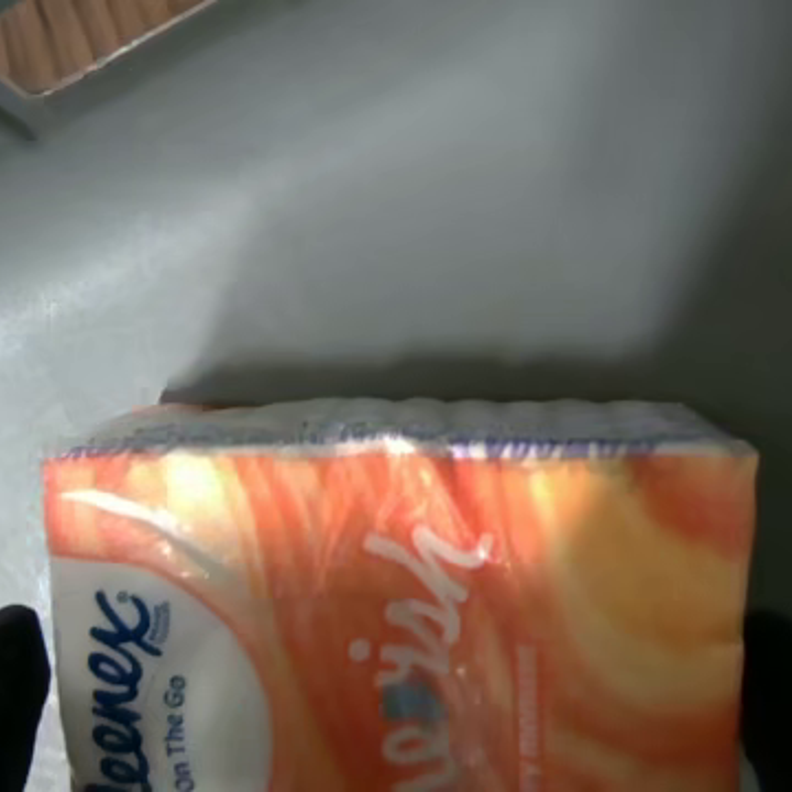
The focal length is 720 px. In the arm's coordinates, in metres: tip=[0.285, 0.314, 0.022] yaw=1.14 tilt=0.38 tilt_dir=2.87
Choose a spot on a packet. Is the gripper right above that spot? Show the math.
Packet: at (401, 595)
Going straight down, the gripper lands at: (375, 649)
Gap right in the picture: about 0.004 m
Gap up in the picture: about 0.016 m
Picture right, in the arm's axes = (cos(yaw), sin(yaw)) = (cos(1.14), sin(1.14)) = (0.418, 0.909)
Picture up, in the arm's axes = (-sin(yaw), cos(yaw)) = (-0.909, 0.418)
Move = gap right * picture right + gap up * picture up = 0.004 * (0.418, 0.909) + 0.016 * (-0.909, 0.418) = (-0.013, 0.010) m
Target = tip + move = (0.285, 0.314) + (-0.013, 0.010) = (0.272, 0.324) m
Length of the move = sqrt((-0.013)^2 + 0.010^2) = 0.016 m
Lined up (within 0.02 m)? 0.016 < 0.02, so yes
